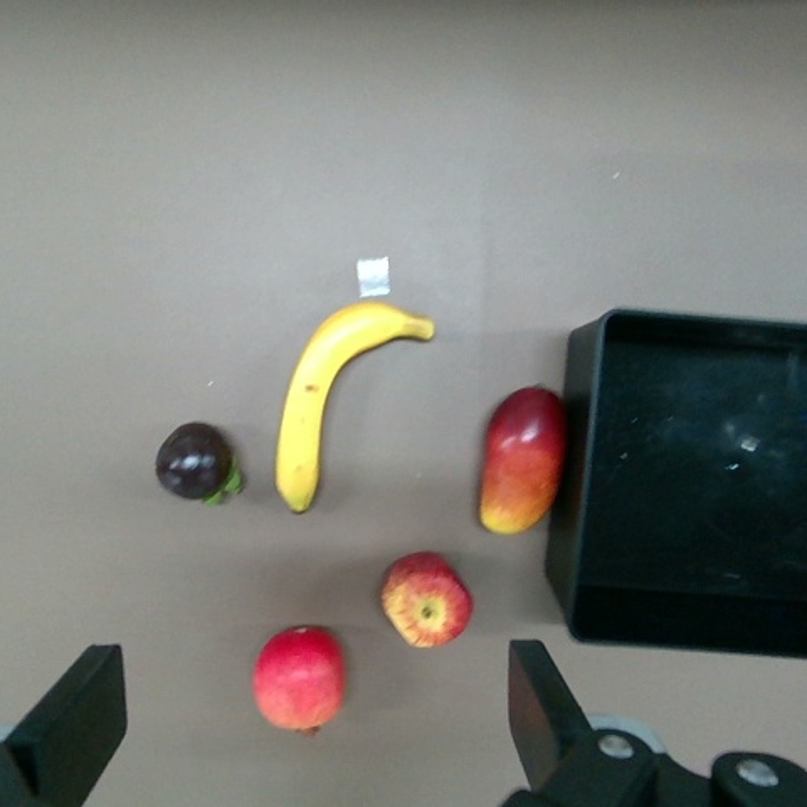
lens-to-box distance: 0.56 m
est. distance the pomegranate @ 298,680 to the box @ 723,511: 0.38 m
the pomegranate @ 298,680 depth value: 0.51 m
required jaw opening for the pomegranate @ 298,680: 0.07 m
